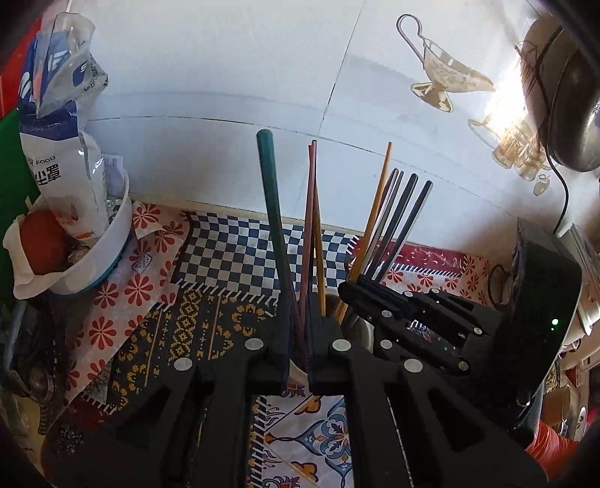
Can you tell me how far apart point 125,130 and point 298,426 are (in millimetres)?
410

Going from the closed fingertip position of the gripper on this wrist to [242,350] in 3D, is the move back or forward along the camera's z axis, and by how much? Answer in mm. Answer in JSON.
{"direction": "back", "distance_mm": 54}

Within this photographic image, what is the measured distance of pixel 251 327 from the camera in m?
0.262

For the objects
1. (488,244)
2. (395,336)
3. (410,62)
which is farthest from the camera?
(488,244)

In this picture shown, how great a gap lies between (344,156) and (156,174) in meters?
0.245

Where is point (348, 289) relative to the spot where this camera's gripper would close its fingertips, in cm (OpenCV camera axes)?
(3.7, 0.2, 4.4)

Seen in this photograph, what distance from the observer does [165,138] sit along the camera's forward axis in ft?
0.718

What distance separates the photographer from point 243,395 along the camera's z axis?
54 mm

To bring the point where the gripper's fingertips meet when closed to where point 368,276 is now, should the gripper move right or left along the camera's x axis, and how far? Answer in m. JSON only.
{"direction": "right", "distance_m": 0.058}

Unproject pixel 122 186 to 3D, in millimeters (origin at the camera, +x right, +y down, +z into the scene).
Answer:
(-221, -68, 217)

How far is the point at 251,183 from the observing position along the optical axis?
277mm

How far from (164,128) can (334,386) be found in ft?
0.929

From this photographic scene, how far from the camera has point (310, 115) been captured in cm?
20.5

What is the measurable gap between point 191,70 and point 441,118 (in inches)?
10.24

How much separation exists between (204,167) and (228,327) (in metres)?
0.196

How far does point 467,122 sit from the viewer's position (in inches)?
7.19

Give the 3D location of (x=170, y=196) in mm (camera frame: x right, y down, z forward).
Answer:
(-188, -66, 290)

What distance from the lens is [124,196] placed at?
0.672ft

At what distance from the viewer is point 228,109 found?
0.199 metres

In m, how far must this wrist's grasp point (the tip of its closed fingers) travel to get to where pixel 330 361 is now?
0.058

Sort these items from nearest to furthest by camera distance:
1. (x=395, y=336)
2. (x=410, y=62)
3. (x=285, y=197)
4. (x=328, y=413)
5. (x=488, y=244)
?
(x=395, y=336) → (x=410, y=62) → (x=328, y=413) → (x=285, y=197) → (x=488, y=244)

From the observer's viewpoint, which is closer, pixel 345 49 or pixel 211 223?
pixel 345 49

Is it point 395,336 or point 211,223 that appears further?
point 211,223

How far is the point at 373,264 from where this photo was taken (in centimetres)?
18.7

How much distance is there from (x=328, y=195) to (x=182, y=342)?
256mm

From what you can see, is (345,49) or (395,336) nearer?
(395,336)

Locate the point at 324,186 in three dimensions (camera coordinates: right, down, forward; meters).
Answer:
(0.029, -0.068, 0.277)
